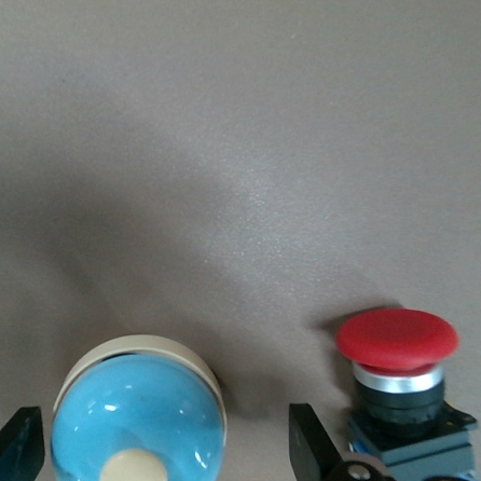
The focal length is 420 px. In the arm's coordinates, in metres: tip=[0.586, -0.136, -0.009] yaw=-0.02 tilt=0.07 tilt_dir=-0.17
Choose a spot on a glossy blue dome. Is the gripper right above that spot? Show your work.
Glossy blue dome: pixel (137, 401)
Where the gripper would land: (165, 412)
Error right in the image ≈ -0.009 m
Error up in the image ≈ 0.021 m
Image right, in the arm's axes = (cos(yaw), sin(yaw)) = (cos(-0.02), sin(-0.02)) = (1.000, -0.020)
Image up, in the arm's axes = (-sin(yaw), cos(yaw)) = (0.020, 1.000)
Move = error right × image right + error up × image up = -0.009 × (1.000, -0.020) + 0.021 × (0.020, 1.000) = (-0.009, 0.021) m
Goal = tip + move = (0.586, -0.136) + (-0.009, 0.021) = (0.577, -0.115) m
Length of the move = √((-0.009)² + 0.021²) = 0.023 m
Lined up (within 0.02 m)? 0.023 ≥ 0.02, so no
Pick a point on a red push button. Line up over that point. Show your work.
Red push button: pixel (402, 340)
Where the gripper would land: (165, 412)
Error right in the image ≈ 0.076 m
Error up in the image ≈ 0.037 m
Image right, in the arm's axes = (cos(yaw), sin(yaw)) = (cos(-0.02), sin(-0.02)) = (1.000, -0.020)
Image up, in the arm's axes = (-sin(yaw), cos(yaw)) = (0.020, 1.000)
Move = error right × image right + error up × image up = 0.076 × (1.000, -0.020) + 0.037 × (0.020, 1.000) = (0.077, 0.035) m
Goal = tip + move = (0.586, -0.136) + (0.077, 0.035) = (0.663, -0.101) m
Length of the move = √(0.077² + 0.035²) = 0.085 m
Already lined up (within 0.02 m)? 0.085 ≥ 0.02, so no
